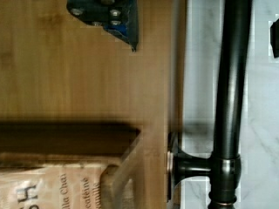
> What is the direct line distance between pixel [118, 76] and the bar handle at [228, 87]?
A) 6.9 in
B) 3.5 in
B
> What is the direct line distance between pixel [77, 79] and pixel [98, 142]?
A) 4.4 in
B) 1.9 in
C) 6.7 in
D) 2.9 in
B
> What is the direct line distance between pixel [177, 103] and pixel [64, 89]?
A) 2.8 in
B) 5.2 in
B
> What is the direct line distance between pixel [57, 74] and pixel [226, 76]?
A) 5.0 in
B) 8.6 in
A
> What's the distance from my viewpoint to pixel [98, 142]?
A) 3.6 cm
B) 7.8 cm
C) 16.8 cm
C
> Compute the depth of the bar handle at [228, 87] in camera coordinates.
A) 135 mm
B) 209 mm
B
